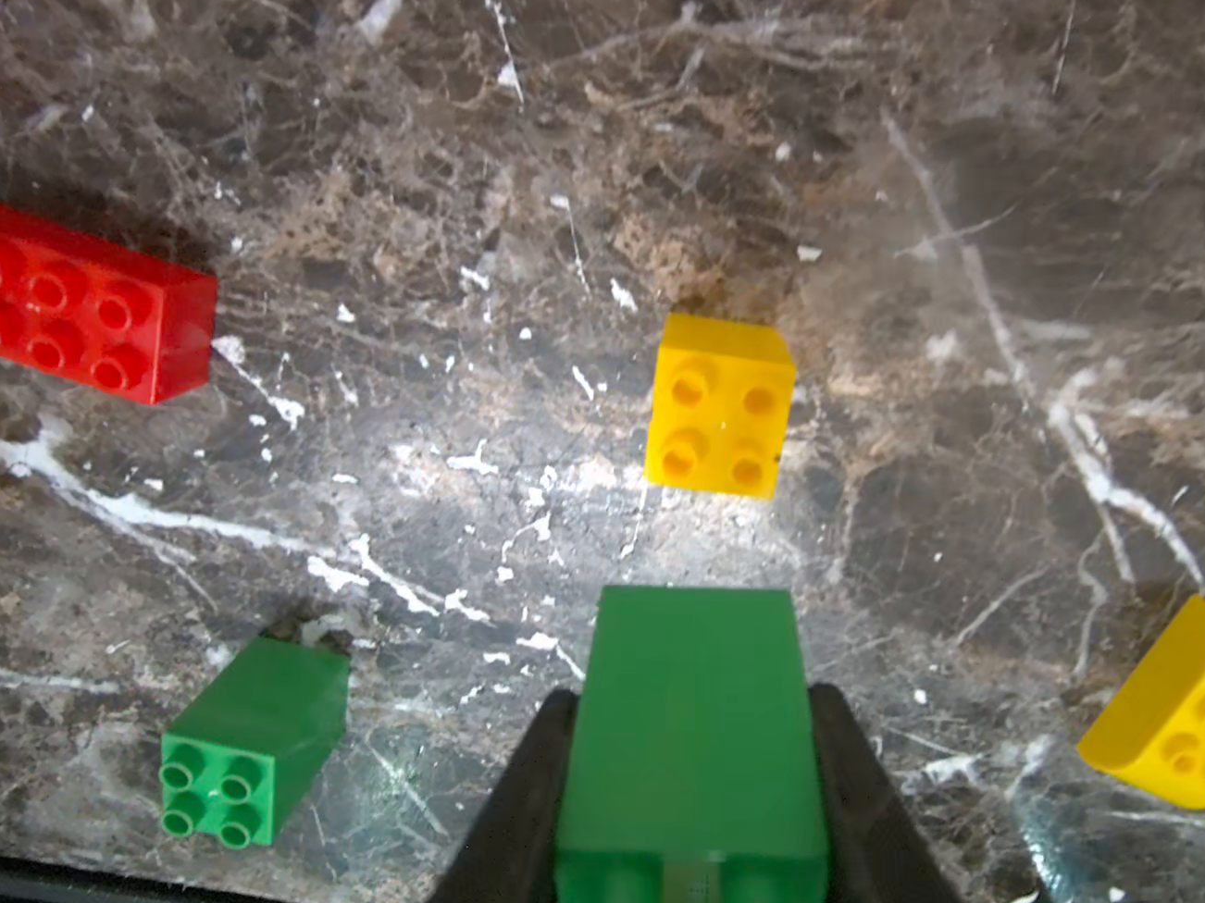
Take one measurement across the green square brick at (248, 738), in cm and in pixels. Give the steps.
Actual size: about 4.2 cm
Edges: (194, 700), (311, 783)
Size in the image = sqrt((311 - 194)^2 + (783 - 700)^2) = 143 px
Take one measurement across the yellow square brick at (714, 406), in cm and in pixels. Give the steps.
Actual size: about 3.2 cm
Edges: (653, 397), (789, 418)
Size in the image = sqrt((789 - 653)^2 + (418 - 397)^2) = 138 px
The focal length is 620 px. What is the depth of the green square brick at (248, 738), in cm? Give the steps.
Depth = focal length * actual size / size in the image = 620 * 4.2 / 143 = 18.2 cm
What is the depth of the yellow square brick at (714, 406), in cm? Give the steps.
Depth = focal length * actual size / size in the image = 620 * 3.2 / 138 = 14.4 cm
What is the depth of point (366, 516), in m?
0.195
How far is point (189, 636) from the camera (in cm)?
20.9
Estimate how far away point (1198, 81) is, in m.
0.158
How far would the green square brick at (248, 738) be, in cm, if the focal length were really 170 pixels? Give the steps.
Depth = focal length * actual size / size in the image = 170 * 4.2 / 143 = 5.0 cm
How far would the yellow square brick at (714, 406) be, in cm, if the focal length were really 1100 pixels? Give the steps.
Depth = focal length * actual size / size in the image = 1100 * 3.2 / 138 = 25.5 cm
